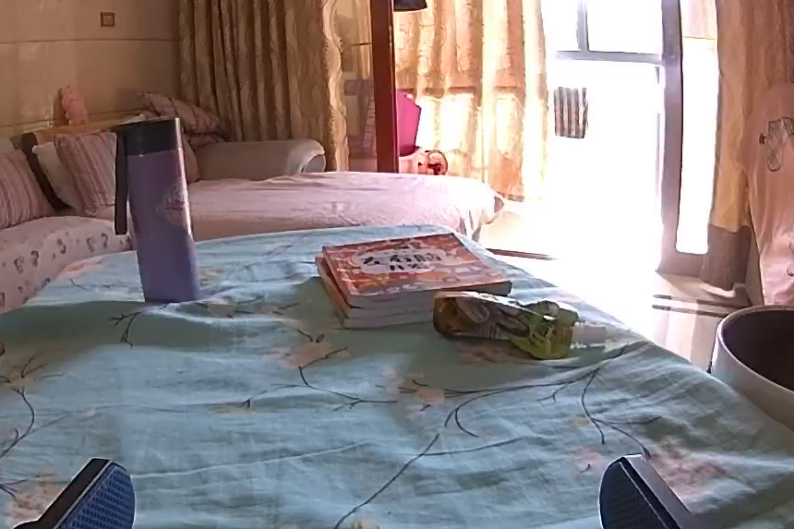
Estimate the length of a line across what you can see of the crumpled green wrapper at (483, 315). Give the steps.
Real span ≈ 11.8 cm
Endpoints: (433, 303), (575, 338)
Apparent span = √((575 − 433)² + (338 − 303)²) = 146 px
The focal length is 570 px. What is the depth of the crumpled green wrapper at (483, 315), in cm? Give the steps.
Depth = focal length × real span / apparent span = 570 × 11.8 / 146 = 46.1 cm
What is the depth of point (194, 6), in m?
2.684
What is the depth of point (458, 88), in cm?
363.0
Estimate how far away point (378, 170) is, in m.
2.689
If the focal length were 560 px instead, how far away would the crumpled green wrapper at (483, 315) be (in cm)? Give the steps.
Depth = focal length × real span / apparent span = 560 × 11.8 / 146 = 45.3 cm
